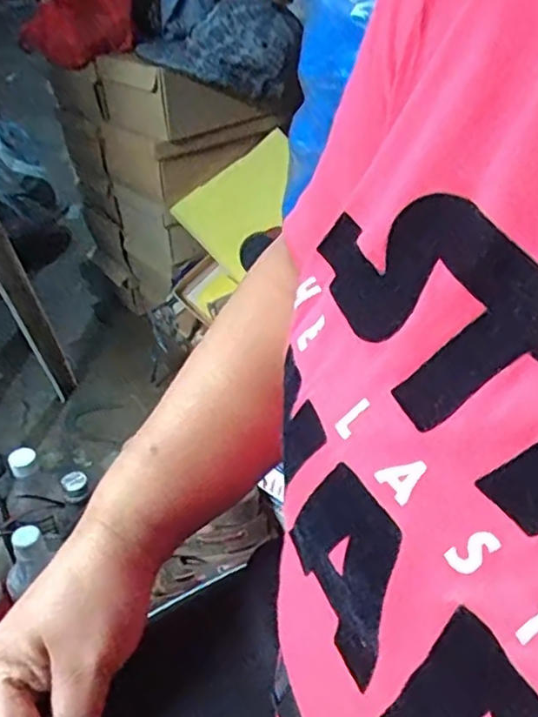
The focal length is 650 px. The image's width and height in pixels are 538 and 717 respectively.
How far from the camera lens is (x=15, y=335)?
1.29 m

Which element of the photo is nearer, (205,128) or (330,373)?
(330,373)

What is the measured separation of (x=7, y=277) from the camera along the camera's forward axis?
3.609 ft

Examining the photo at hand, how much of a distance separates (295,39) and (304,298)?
0.93 metres

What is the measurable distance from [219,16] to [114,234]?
455 millimetres

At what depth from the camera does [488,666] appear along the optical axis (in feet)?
0.47

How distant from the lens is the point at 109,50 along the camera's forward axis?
3.416 feet

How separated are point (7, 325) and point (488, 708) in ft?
4.25

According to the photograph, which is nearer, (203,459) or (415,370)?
(415,370)

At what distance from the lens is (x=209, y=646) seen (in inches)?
12.84

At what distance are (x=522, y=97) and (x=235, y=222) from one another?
3.161ft

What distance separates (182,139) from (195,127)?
3.5cm

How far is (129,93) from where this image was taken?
1100 millimetres

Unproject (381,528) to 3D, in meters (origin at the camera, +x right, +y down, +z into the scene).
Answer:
(0.030, 0.046, 0.171)

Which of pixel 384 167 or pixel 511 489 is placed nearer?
pixel 511 489

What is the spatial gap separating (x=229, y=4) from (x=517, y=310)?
972mm

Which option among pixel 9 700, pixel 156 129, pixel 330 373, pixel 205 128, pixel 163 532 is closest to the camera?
pixel 330 373

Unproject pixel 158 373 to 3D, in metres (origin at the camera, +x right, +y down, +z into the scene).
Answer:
(-0.197, 0.028, 1.158)

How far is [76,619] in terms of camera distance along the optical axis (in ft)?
0.93

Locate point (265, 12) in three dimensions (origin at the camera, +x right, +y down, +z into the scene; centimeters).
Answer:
(-0.5, -51.0, 97.5)

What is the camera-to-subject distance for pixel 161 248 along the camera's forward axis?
4.291 feet

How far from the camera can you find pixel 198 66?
3.164 ft

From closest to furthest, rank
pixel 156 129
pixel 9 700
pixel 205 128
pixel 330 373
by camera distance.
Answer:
pixel 330 373 → pixel 9 700 → pixel 205 128 → pixel 156 129
